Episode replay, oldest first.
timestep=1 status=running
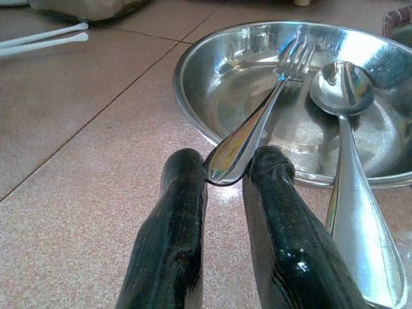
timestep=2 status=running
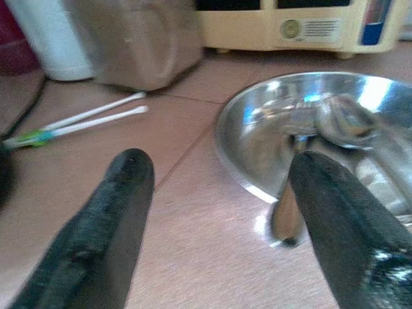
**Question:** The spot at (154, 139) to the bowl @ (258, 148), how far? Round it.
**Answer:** approx. 10 cm

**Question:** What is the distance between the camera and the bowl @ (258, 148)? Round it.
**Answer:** approx. 21 cm

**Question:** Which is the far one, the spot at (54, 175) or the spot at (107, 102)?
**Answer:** the spot at (107, 102)

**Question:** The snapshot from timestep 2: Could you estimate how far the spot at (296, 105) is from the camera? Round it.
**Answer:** approx. 23 cm

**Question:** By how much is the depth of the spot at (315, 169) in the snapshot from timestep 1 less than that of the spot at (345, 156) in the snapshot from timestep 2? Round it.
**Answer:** 4 cm

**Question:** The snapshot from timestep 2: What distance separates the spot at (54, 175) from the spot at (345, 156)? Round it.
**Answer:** approx. 24 cm

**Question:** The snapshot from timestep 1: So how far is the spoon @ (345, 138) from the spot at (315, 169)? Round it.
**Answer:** approx. 3 cm

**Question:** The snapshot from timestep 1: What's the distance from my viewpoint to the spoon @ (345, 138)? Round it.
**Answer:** approx. 16 cm

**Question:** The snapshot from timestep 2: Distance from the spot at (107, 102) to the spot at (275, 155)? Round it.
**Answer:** approx. 21 cm

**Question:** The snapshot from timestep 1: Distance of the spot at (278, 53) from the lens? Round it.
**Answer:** approx. 22 cm

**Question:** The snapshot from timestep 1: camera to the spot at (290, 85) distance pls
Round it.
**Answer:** approx. 21 cm

